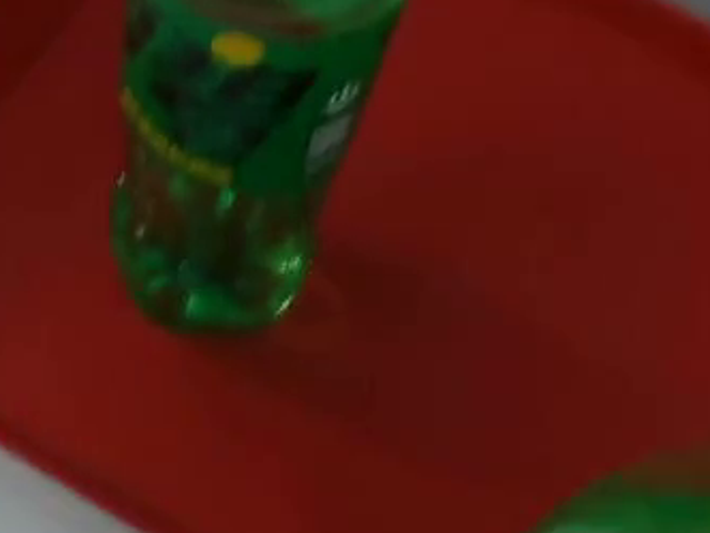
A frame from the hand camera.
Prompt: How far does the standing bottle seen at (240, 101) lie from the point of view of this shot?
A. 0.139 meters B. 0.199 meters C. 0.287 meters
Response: C

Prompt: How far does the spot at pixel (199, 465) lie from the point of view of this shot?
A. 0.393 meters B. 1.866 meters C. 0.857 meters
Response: A

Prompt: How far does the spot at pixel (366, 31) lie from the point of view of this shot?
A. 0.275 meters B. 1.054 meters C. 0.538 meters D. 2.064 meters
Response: A

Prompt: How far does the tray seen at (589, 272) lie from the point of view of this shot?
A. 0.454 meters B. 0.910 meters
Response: A

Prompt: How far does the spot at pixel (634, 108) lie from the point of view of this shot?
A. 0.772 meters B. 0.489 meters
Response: B

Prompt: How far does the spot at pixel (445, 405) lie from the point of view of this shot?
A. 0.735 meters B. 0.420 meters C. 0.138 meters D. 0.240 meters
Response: B

